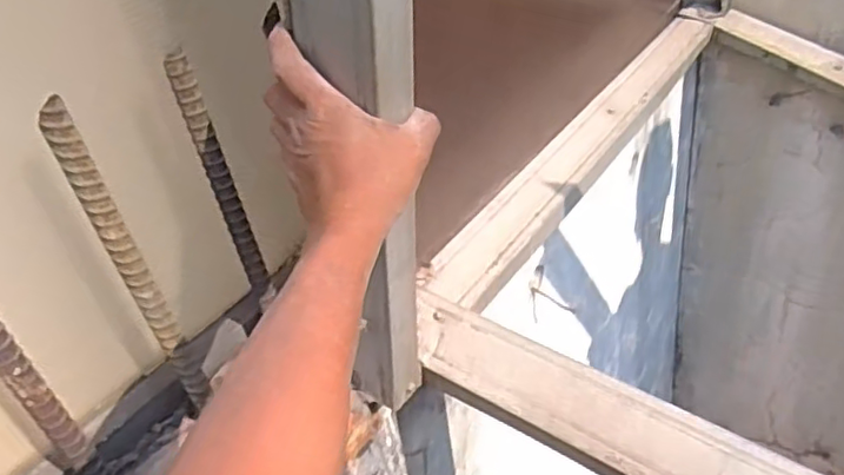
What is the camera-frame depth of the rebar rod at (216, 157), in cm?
61.8
